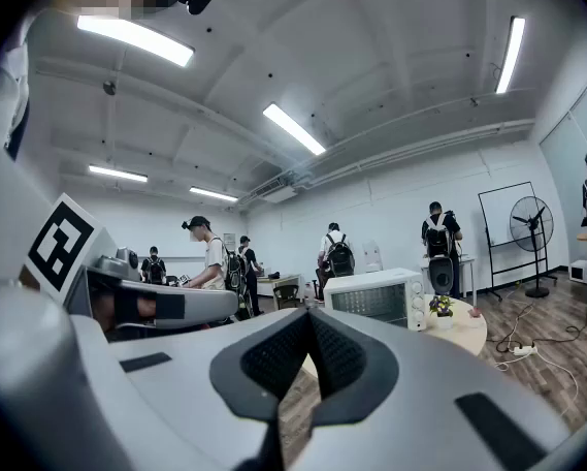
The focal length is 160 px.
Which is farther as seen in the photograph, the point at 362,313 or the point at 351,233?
the point at 351,233

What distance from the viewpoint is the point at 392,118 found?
2.374 meters

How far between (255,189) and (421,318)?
395.2 cm

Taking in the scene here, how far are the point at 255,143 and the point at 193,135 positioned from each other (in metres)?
1.205

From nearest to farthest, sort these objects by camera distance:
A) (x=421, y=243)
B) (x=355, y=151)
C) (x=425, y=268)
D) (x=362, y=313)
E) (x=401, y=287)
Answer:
1. (x=401, y=287)
2. (x=362, y=313)
3. (x=425, y=268)
4. (x=421, y=243)
5. (x=355, y=151)

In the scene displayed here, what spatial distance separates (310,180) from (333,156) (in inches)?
29.82

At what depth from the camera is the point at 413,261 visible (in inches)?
93.22

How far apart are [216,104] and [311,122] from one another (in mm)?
1728

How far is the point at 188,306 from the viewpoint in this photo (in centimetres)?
10.3

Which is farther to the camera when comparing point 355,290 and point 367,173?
point 367,173

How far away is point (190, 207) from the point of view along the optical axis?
4.154m

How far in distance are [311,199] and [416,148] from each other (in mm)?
2626

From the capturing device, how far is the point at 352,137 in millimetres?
2214

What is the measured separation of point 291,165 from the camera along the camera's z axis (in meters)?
3.437

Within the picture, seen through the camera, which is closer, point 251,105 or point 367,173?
point 251,105

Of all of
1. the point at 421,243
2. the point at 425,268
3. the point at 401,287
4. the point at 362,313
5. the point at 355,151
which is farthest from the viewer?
the point at 355,151

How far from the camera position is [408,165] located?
8.252ft

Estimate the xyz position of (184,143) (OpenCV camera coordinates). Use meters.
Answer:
(-2.165, -1.761, 2.464)

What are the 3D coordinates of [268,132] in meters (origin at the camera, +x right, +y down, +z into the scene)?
(-0.512, -1.981, 2.688)

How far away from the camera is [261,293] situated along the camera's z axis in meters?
4.671

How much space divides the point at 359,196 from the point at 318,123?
1.757m

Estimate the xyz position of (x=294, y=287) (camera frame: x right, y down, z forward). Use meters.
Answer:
(0.012, 1.065, 3.105)

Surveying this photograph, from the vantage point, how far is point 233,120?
229.8 cm
